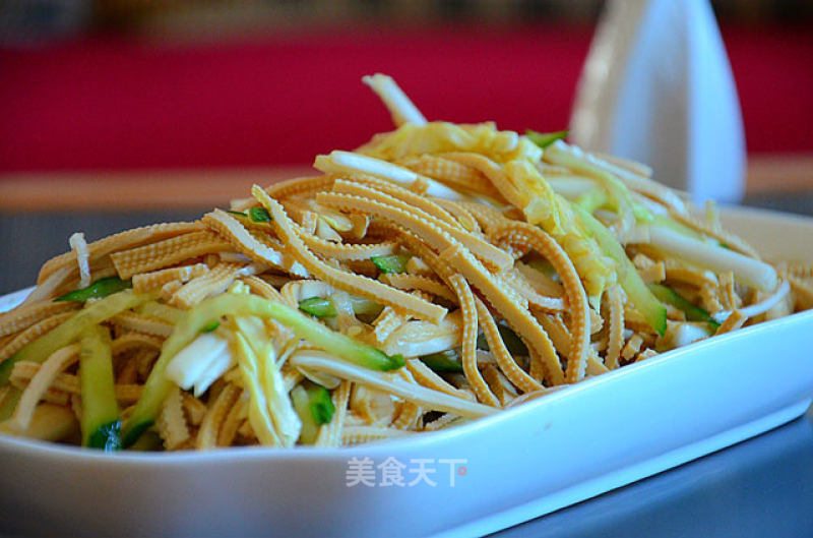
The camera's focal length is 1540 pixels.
nearer the camera? pixel (264, 267) or pixel (634, 177) -> pixel (264, 267)
Is the white cabbage stem @ (395, 386) at less than 900 mm from the camera? True or false? -> true
How far away does pixel (605, 296) sit from the point where this was shot in millimetres? Number only. -> 438
Tell me the distance from the camera to pixel (210, 347). Answer in millimetres. Number only. -> 366
how far pixel (634, 177) from the white cabbage stem @ (395, 386)
Answer in millimetres. Number only. -> 155
Distance, pixel (210, 347) to pixel (264, 267) in millimetres? Number only. -> 47
